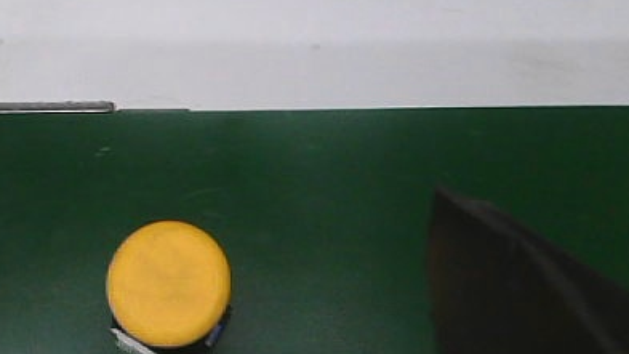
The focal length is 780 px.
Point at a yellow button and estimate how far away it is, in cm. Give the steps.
Location: (167, 282)
Endpoints: (169, 221), (169, 346)
Span in pixels = 346 - 221 = 125 px
Real span ≈ 3.9 cm
Distance = focal length · real span / span in pixels = 780 · 3.9 / 125 = 24.3 cm
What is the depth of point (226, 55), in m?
0.436
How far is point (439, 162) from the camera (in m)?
0.337
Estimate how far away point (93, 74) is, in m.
0.428
